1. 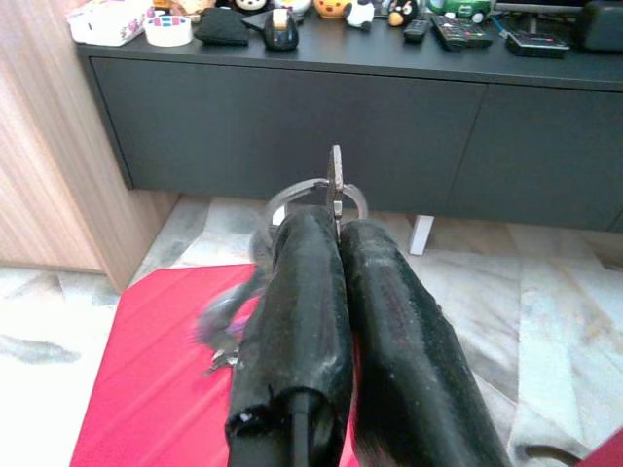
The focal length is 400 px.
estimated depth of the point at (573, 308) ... 0.995 metres
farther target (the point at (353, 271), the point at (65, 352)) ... The point at (65, 352)
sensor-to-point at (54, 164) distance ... 0.738 metres
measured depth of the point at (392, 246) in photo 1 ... 0.077 metres
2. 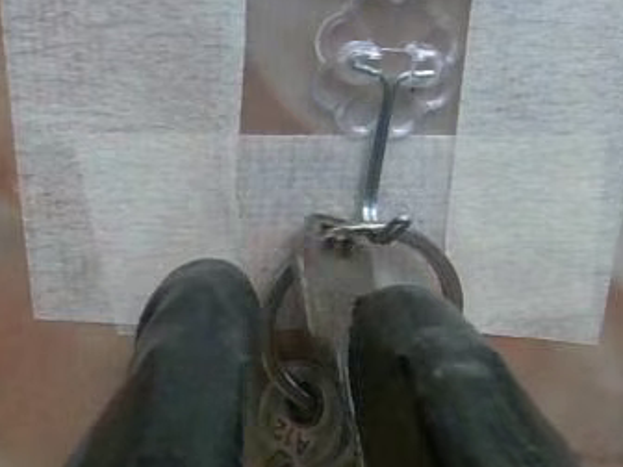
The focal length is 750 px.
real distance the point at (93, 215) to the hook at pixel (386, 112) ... 0.049 metres
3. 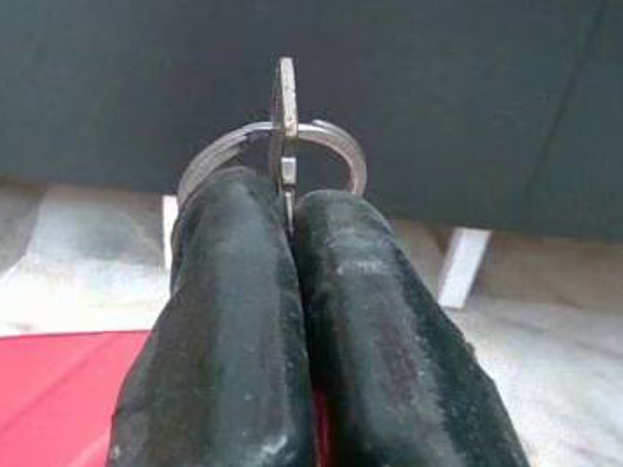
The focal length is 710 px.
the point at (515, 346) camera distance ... 1.004 metres
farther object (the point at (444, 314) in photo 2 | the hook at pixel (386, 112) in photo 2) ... The hook at pixel (386, 112) in photo 2
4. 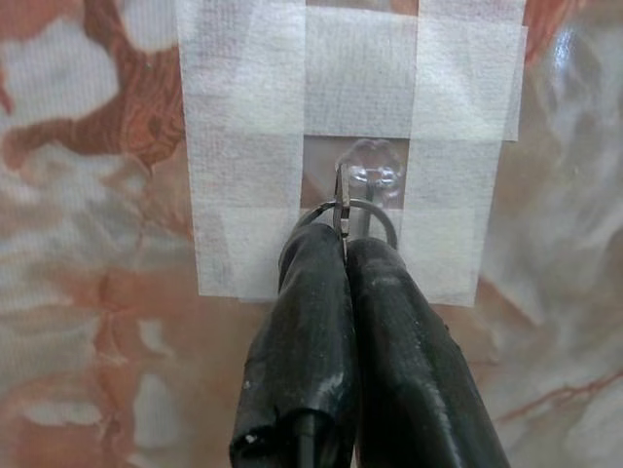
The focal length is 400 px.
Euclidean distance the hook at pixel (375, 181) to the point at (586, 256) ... 0.088 metres
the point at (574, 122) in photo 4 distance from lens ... 0.128 metres
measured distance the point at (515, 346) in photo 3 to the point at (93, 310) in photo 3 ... 0.588 metres
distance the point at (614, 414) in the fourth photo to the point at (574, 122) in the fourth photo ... 0.147 metres
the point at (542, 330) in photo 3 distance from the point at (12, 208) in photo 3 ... 0.833 metres
